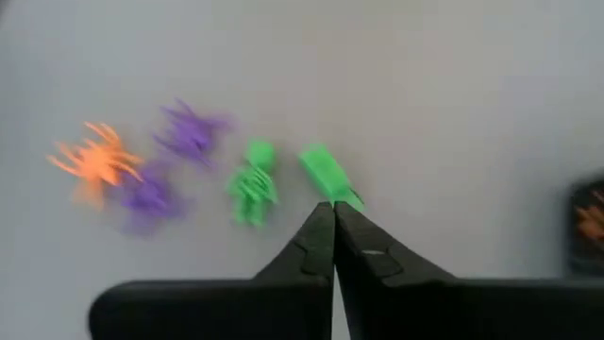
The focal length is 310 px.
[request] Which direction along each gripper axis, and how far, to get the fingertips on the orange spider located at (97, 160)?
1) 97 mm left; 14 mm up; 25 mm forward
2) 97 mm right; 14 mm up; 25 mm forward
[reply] 1
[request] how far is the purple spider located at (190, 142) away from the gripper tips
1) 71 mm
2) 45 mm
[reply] 1
